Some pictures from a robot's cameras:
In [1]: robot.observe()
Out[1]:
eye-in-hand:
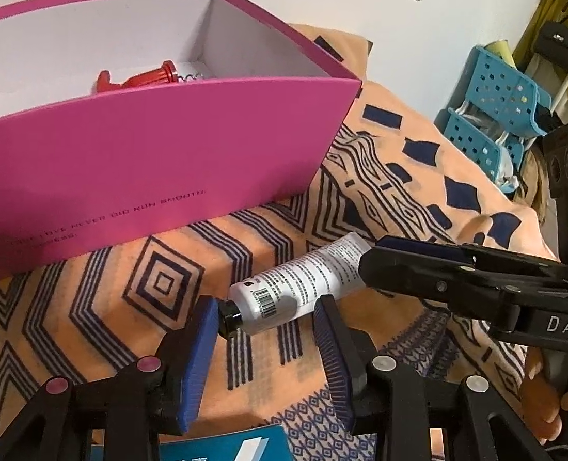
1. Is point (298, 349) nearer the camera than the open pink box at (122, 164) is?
No.
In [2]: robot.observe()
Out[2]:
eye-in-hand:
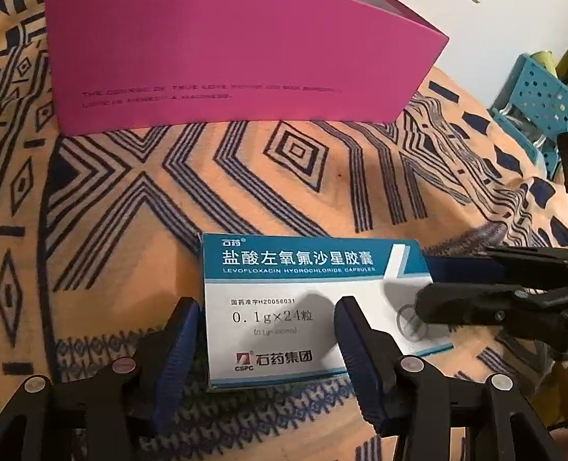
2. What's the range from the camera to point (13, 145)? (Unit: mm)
About 141 mm.
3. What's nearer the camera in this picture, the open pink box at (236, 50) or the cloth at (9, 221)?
The cloth.
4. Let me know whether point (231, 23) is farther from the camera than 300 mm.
No.
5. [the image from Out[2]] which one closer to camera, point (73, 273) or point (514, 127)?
Point (73, 273).
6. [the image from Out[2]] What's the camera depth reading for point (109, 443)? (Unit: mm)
About 47 mm.
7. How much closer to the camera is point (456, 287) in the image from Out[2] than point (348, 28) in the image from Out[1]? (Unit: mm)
330 mm.
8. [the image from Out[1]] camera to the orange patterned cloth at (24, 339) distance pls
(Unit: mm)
About 122 mm.
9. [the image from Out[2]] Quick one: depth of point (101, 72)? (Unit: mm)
About 139 mm.
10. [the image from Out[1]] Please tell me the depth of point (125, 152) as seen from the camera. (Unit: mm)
About 130 mm.
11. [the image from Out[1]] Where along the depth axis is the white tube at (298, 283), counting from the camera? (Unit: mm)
About 138 mm.
